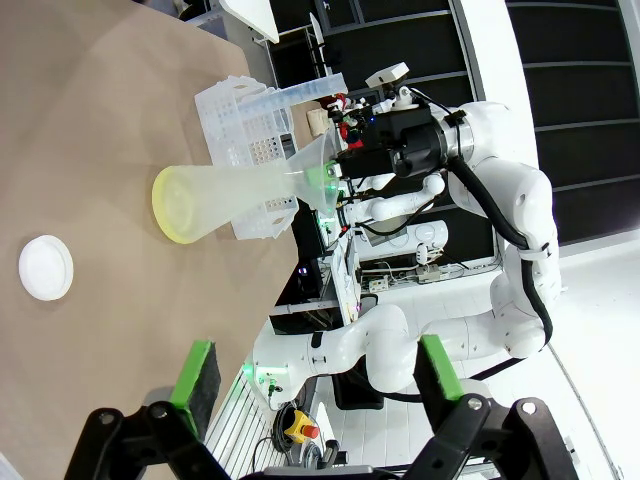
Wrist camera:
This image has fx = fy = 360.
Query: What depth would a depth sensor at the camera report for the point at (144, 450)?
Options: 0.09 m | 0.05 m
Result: 0.09 m
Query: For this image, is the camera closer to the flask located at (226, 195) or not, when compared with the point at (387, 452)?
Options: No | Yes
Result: Yes
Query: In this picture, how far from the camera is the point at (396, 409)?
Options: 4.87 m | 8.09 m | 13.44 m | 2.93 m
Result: 2.93 m
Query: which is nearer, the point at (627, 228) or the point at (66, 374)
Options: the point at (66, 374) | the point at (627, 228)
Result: the point at (66, 374)
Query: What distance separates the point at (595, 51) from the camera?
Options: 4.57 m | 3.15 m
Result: 3.15 m
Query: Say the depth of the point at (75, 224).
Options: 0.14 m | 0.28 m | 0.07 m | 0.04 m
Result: 0.28 m
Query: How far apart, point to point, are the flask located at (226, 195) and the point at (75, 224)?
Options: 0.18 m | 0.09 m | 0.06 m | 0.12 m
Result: 0.18 m
